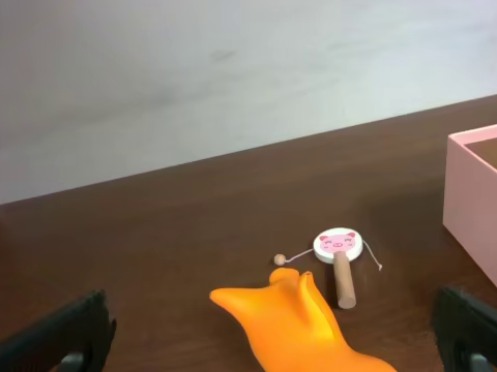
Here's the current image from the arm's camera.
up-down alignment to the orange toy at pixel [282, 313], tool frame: down 4 inches
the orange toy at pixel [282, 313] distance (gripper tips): 5 inches
